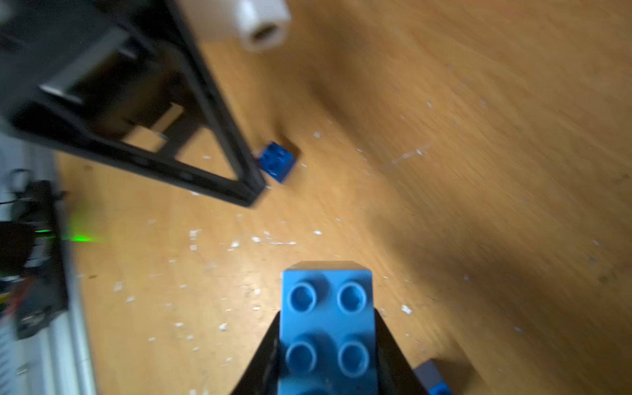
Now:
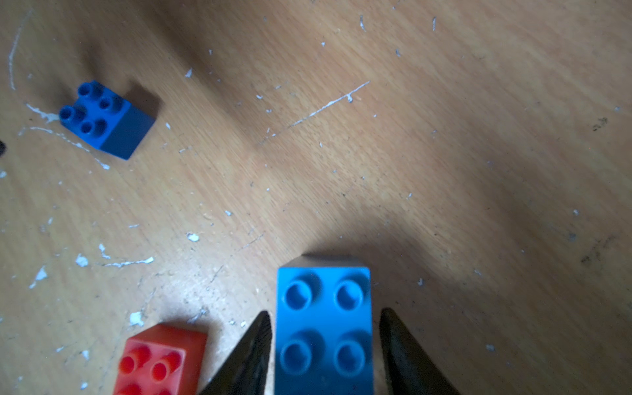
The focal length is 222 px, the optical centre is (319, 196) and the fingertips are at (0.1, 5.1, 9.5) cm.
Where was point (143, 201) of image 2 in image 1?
[289, 209]
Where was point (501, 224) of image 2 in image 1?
[531, 246]
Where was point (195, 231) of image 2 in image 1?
[318, 229]
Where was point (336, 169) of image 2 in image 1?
[409, 198]
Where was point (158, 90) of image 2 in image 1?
[299, 145]
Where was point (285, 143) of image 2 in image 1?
[375, 180]
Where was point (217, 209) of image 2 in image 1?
[332, 217]
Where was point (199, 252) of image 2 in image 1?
[320, 241]
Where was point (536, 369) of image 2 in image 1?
[556, 351]
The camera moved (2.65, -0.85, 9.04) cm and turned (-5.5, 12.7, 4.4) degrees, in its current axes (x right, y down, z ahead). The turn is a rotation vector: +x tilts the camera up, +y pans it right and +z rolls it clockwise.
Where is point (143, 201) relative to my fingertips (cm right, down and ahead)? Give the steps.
In image 1: (289, 209)
Lens distortion: small
Without the rotation = (289, 209) rotated by (5.5, -12.7, -4.4) degrees = (237, 192)
Disparity in x = 237 − 143 = 94 px
Pixels from centre = 237 − 319 = -82 px
Depth = (focal length × move right − pixels from centre × move ahead) ÷ disparity = (222 × 2.65 − (-82) × 9.04) ÷ 94 = (588.3 − (-741.28)) ÷ 94 = 1329.58 ÷ 94 = 14.1 cm
Right of the camera = (x − centre x) × depth ÷ focal length = (143 − 319) × 14.1 ÷ 222 = -11.2 cm
Down from the camera = (y − centre y) × depth ÷ focal length = (201 − 196) × 14.1 ÷ 222 = 0.3 cm
Offset = (right, down, depth) − fingertips = (-11.2, 0.3, 14.1) − (0.1, 5.1, 9.5) = (-11.3, -4.8, 4.6) cm
Would closing now pinch that exact spot? no
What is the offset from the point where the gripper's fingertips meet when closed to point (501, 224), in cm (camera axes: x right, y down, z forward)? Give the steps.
In image 1: (531, 246)
Lens distortion: small
Without the rotation = (531, 246) rotated by (5.5, -12.7, -4.4) degrees = (452, 206)
Disparity in x = 452 − 501 = -49 px
Pixels from centre = 452 − 319 = 133 px
Depth = (focal length × move right − pixels from centre × move ahead) ÷ disparity = (222 × 2.65 − 133 × 9.04) ÷ (-49) = (588.3 − 1202.32) ÷ (-49) = -614.02 ÷ (-49) = 12.5 cm
Right of the camera = (x − centre x) × depth ÷ focal length = (501 − 319) × 12.5 ÷ 222 = 10.2 cm
Down from the camera = (y − centre y) × depth ÷ focal length = (224 − 196) × 12.5 ÷ 222 = 1.6 cm
Offset = (right, down, depth) − fingertips = (10.2, 1.6, 12.5) − (0.1, 5.1, 9.5) = (10.1, -3.5, 3.0) cm
Would closing now pinch that exact spot? no
